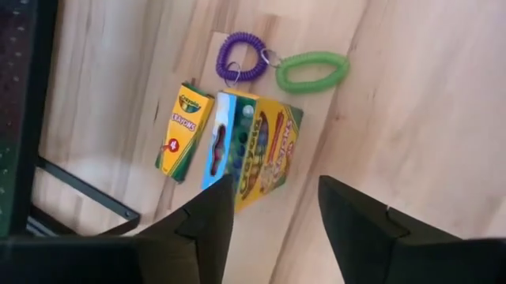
A tray lid slides in from the camera's right side. Which is hidden first: the green coil at 317,57 or the purple coil at 239,36?
Answer:
the green coil
If the purple coil at 239,36 and the green coil at 317,57 traded places, would the purple coil at 239,36 end up to the right or left of the green coil at 317,57?
Answer:
right
